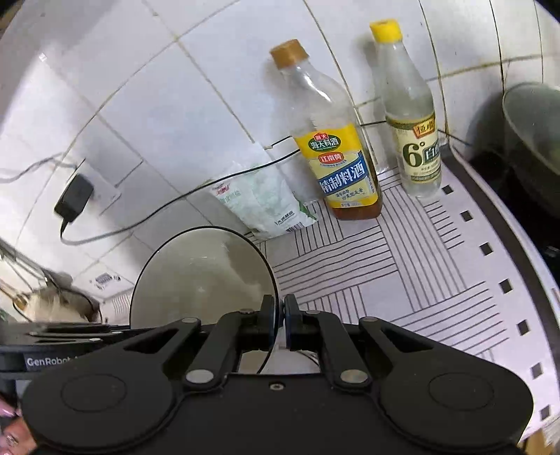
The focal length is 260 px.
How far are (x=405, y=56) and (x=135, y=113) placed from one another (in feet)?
1.143

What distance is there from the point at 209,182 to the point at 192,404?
0.386m

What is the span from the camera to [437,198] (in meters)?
0.331

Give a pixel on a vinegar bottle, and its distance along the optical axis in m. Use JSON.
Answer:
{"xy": [410, 126], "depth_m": 0.255}

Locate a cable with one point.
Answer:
(147,217)

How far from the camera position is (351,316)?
1.005 ft

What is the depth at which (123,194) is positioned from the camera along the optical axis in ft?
1.283

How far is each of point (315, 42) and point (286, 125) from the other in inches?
5.02

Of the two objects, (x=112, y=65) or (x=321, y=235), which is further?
(x=321, y=235)

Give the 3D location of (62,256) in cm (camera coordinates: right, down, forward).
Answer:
(-52.6, 3.4, 48.3)

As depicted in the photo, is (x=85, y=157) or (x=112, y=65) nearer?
(x=112, y=65)

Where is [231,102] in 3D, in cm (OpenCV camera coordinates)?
(-5.9, -18.4, 30.6)

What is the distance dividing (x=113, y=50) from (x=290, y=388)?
38.3 centimetres

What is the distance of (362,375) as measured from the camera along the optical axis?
5.6 centimetres

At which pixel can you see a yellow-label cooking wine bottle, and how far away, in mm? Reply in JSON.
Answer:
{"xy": [336, 154], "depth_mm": 289}

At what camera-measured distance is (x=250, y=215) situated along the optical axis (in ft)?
1.269

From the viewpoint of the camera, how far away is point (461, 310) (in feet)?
0.780

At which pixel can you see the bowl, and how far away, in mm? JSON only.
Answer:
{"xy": [200, 277], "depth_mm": 199}

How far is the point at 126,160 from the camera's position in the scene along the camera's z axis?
13.52 inches

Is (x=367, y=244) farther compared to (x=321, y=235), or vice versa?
(x=321, y=235)

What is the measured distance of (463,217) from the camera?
293mm
